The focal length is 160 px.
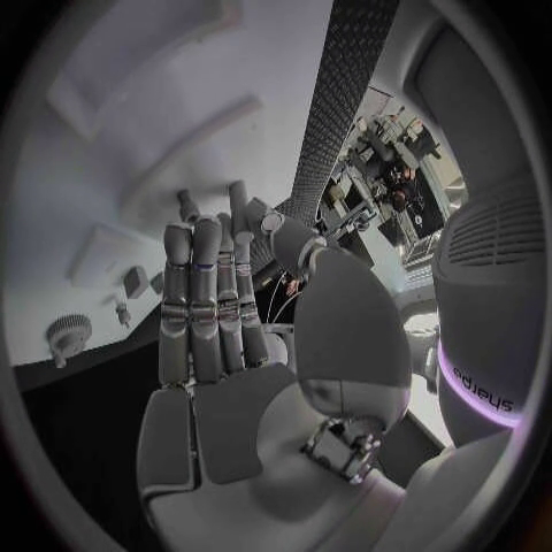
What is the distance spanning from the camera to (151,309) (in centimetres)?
21.4

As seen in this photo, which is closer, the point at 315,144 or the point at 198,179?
the point at 198,179

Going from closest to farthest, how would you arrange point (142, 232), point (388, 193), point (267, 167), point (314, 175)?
point (142, 232) < point (267, 167) < point (314, 175) < point (388, 193)

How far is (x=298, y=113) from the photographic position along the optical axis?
0.102m

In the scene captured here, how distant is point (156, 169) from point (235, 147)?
0.056 meters

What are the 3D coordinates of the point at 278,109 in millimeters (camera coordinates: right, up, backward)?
(5, 98, -90)

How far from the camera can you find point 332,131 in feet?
0.505

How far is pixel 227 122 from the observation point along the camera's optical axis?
76 millimetres

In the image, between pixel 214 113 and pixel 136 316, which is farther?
pixel 136 316

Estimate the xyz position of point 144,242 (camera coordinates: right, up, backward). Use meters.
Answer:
(-0.110, 0.023, -0.104)

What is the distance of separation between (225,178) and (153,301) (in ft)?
0.644

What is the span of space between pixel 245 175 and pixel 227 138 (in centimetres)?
4.5

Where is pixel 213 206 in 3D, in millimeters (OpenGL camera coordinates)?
(-56, 53, -135)

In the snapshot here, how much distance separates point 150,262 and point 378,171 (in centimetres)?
254.6

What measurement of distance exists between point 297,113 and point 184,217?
4.39 inches

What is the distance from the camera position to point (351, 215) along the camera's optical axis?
1097 millimetres

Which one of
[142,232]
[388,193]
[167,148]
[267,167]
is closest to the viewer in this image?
[167,148]

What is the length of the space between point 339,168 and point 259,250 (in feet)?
3.560

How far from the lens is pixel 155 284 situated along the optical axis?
142mm

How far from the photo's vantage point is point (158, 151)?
0.203 ft

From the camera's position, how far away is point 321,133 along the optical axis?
0.483 ft

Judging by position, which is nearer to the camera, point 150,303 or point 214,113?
point 214,113

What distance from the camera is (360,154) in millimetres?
1775
